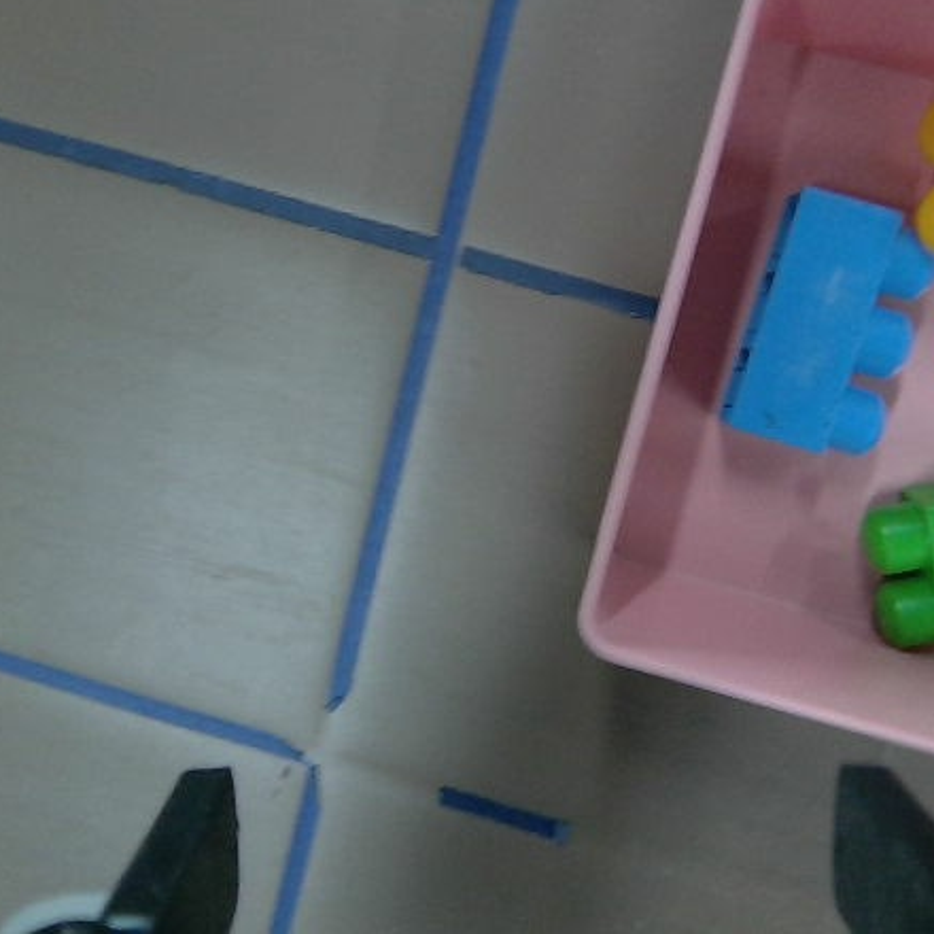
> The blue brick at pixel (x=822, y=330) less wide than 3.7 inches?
yes
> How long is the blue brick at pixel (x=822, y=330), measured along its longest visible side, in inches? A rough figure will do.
The actual length of the blue brick at pixel (x=822, y=330) is close to 4 inches.
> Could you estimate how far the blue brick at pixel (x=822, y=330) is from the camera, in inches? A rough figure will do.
The camera is separated from the blue brick at pixel (x=822, y=330) by 15 inches.
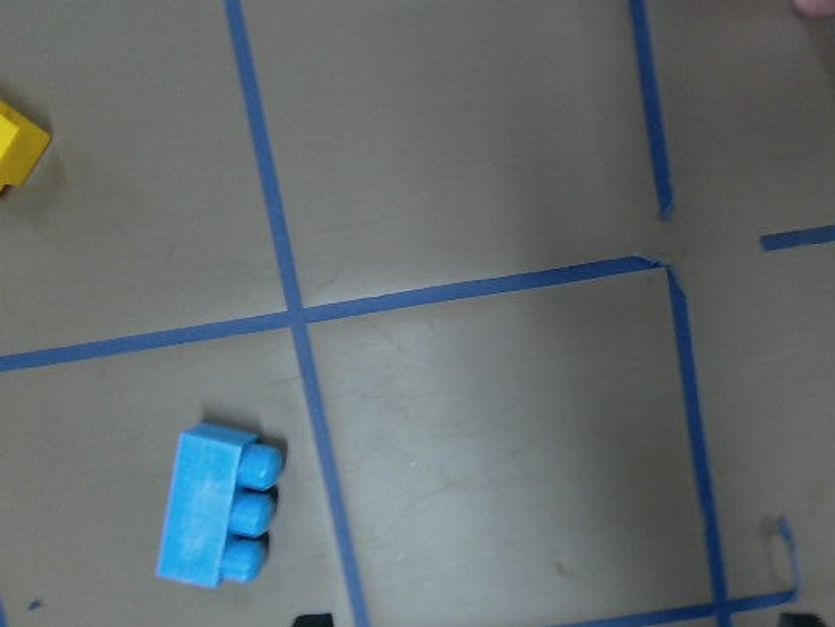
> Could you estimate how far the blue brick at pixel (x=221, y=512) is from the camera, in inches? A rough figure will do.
The camera is separated from the blue brick at pixel (x=221, y=512) by 18 inches.
